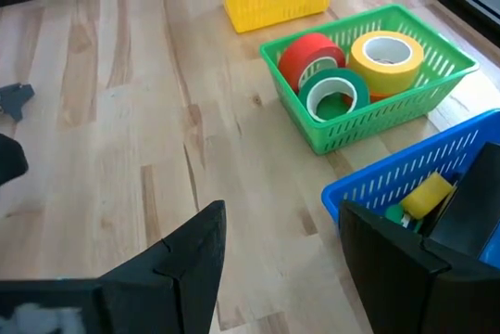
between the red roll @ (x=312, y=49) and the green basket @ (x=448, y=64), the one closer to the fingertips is the red roll.
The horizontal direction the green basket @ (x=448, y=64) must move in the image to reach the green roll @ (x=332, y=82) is left.
